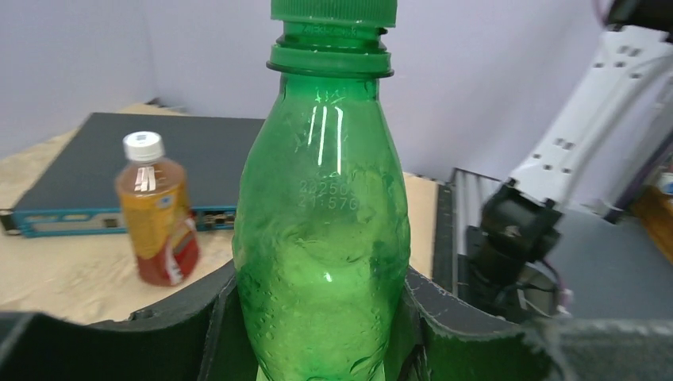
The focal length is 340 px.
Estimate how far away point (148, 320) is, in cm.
6.7
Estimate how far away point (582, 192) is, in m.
0.688
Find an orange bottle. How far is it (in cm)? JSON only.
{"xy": [150, 182], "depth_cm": 33.0}
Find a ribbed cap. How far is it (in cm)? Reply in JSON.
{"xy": [379, 17], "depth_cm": 7.5}
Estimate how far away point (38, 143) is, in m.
0.601
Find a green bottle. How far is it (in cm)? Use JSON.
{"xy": [321, 238], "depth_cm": 8.2}
